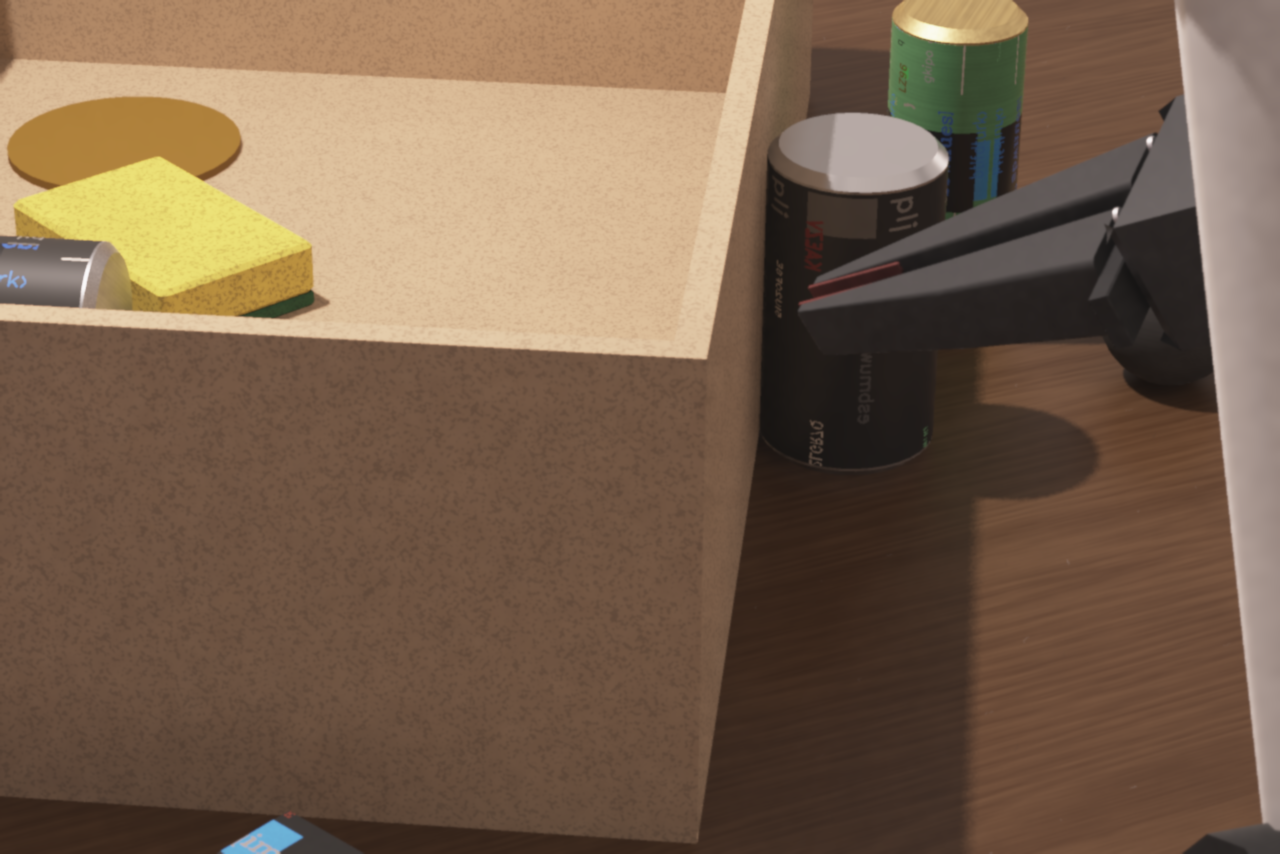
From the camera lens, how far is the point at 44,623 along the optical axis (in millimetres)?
985

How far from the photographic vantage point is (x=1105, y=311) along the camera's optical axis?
2.742ft

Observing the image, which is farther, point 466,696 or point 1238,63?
point 466,696

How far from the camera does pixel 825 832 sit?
3.297 ft

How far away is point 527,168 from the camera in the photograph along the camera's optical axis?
1.44 metres

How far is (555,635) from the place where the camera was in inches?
38.10

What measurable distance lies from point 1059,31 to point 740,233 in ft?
1.95

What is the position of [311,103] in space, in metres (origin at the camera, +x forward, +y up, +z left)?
(1.501, 0.151, 0.153)

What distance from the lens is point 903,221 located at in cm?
115.2

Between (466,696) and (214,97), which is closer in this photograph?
(466,696)

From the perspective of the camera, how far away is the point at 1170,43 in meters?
1.58

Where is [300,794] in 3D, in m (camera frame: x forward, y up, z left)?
(1.006, -0.115, 0.106)

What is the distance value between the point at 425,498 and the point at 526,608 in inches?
1.84

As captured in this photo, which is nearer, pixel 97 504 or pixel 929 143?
pixel 97 504

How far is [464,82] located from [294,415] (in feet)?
1.99

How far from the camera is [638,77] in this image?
1.52 m

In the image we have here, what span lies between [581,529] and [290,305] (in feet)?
1.28
